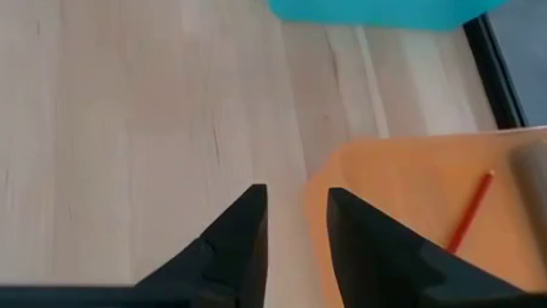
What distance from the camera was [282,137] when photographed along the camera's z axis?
1.096ft

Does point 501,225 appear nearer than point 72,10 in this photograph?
No

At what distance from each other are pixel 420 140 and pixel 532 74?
2.124 m

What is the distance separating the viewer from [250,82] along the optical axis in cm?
34.0

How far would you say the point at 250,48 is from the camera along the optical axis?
35.1 cm

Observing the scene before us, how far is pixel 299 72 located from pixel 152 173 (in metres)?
0.162

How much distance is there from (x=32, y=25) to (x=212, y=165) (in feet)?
0.551

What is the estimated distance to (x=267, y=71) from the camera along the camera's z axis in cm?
35.0

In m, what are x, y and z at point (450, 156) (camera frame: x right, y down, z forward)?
(0.157, 0.002, 0.365)

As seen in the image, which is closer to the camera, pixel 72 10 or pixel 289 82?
pixel 72 10

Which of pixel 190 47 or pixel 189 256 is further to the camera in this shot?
pixel 190 47

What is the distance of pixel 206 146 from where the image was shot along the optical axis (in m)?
0.306

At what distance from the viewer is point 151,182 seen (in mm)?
281

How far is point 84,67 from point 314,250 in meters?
0.221

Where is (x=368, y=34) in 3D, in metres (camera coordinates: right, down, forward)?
(0.097, -0.123, 0.414)

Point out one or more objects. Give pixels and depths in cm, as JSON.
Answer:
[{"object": "red stick", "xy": [469, 212], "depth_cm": 38.3}, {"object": "orange bin", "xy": [414, 193], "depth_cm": 36.8}]

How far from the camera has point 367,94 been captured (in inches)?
15.19

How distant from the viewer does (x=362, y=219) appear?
0.285 feet
